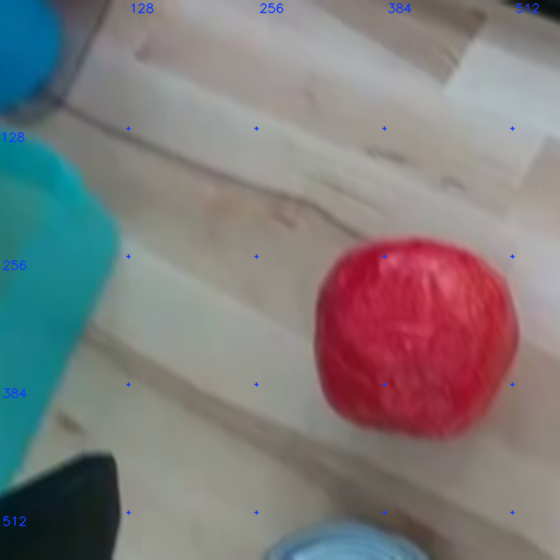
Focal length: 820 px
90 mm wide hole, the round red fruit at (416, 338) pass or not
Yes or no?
Yes.
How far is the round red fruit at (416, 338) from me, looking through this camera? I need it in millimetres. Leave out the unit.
282
